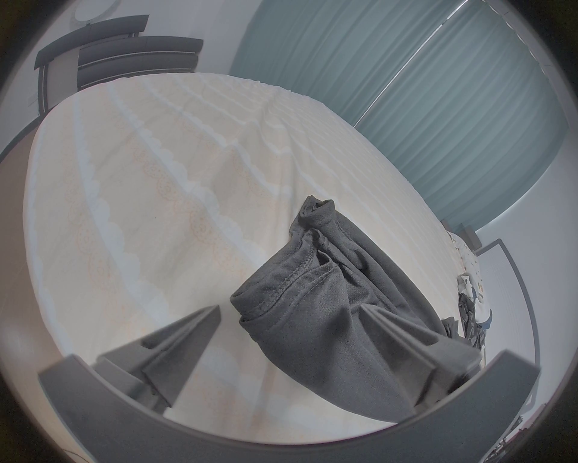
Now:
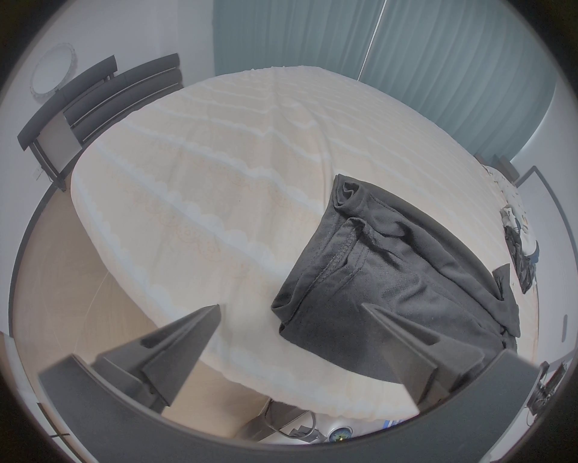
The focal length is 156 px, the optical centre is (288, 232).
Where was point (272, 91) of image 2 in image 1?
[263, 107]
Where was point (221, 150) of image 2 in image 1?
[169, 149]
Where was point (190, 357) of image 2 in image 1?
on the gripper
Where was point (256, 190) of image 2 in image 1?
[180, 210]
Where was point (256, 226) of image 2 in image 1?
[158, 259]
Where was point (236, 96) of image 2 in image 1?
[225, 98]
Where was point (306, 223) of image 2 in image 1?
[225, 272]
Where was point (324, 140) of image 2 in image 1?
[291, 172]
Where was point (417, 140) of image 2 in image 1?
[392, 198]
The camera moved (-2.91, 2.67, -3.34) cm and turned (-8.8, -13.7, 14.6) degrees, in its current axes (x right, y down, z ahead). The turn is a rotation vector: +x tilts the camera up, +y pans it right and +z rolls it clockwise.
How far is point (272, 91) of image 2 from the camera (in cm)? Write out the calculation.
Match in image 1: (263, 107)
Lens distortion: too large to triangulate
Depth ~ 29.9 cm
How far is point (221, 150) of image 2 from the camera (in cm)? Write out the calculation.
Match in image 1: (169, 149)
Lens distortion: too large to triangulate
Depth ~ 18.0 cm
